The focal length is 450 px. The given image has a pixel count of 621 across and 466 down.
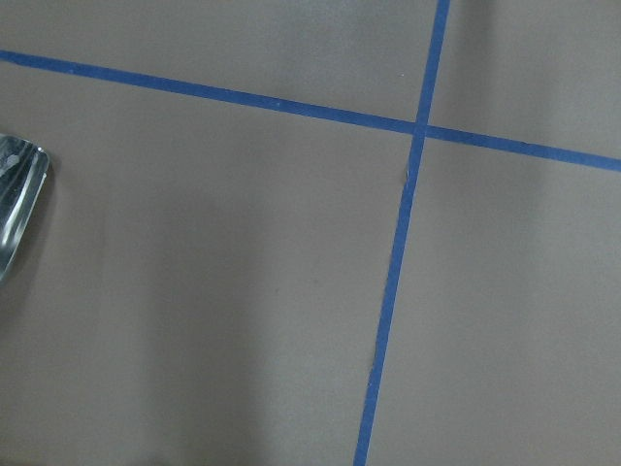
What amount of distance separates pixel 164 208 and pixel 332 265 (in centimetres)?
14.6

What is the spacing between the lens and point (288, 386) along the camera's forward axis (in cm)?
37.4

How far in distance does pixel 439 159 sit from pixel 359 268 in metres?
0.111

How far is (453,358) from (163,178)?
0.284m

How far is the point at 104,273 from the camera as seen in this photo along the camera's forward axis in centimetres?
36.9

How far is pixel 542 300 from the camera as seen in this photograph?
37.7 centimetres

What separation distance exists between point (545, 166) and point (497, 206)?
5.2 centimetres

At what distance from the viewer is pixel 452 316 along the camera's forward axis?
37.5cm

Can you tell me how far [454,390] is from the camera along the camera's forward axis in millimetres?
377

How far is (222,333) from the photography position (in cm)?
37.2

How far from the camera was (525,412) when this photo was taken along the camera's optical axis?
37.9 cm

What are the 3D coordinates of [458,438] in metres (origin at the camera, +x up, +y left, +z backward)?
(-0.175, -0.124, -0.379)

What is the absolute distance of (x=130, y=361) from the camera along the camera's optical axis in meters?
0.371

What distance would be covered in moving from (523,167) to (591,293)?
4.79 inches

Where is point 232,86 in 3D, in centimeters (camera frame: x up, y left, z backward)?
(11.8, 6.5, -36.6)

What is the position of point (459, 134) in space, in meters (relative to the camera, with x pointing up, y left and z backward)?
(0.080, -0.122, -0.370)

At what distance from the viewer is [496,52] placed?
1.211 ft

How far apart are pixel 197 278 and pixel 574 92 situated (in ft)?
1.144
